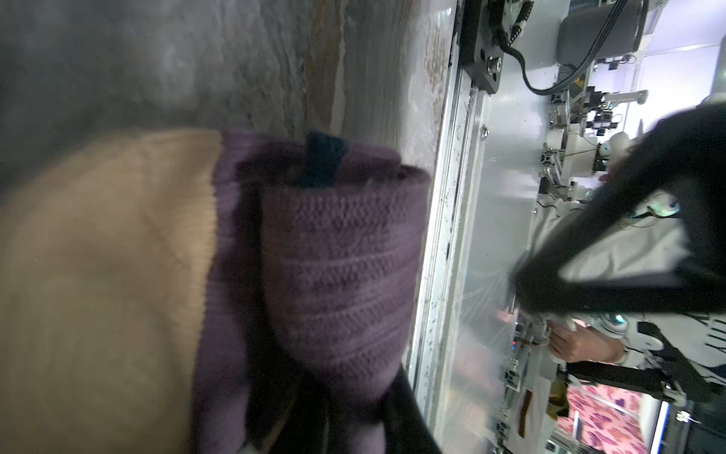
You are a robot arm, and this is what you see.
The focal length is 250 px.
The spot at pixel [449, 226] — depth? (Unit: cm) I'd estimate 20.1 centimetres.
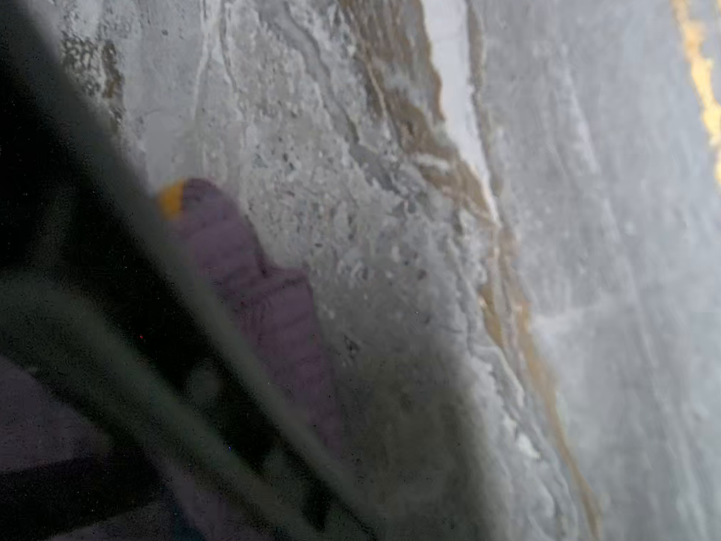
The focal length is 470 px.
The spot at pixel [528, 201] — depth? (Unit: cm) I'd estimate 7.9 centimetres.
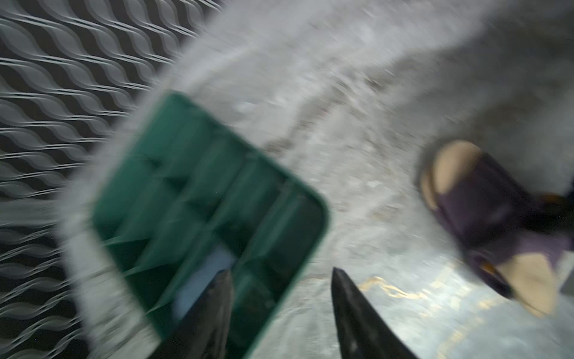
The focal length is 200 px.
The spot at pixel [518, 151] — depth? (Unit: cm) I'd estimate 23.6 centimetres.
